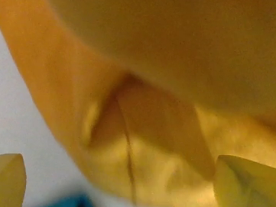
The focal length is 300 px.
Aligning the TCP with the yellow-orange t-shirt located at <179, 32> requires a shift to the right.
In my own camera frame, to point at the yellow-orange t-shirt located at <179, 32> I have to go up.
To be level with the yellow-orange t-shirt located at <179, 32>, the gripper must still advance one inch.
